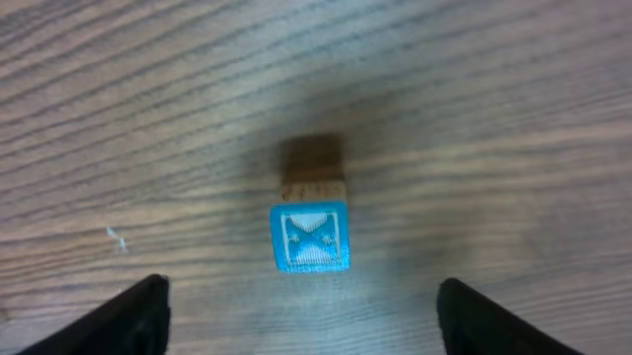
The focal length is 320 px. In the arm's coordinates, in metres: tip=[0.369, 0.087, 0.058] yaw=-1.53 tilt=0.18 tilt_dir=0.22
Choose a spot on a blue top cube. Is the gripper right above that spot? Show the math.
Blue top cube: pixel (308, 223)
Going straight down, the gripper lands at: (315, 241)
Error right in the picture ≈ -0.004 m
Error up in the picture ≈ 0.008 m
Picture right, in the arm's axes = (cos(yaw), sin(yaw)) = (cos(-1.53), sin(-1.53)) = (0.041, -0.999)
Picture up, in the arm's axes = (-sin(yaw), cos(yaw)) = (0.999, 0.041)
Move = error right × picture right + error up × picture up = -0.004 × (0.041, -0.999) + 0.008 × (0.999, 0.041) = (0.008, 0.004) m
Target = tip + move = (0.369, 0.087) + (0.008, 0.004) = (0.377, 0.091) m
Distance to move = √(0.008² + 0.004²) = 0.009 m
Lined up (within 0.02 m)? 0.009 < 0.02, so yes
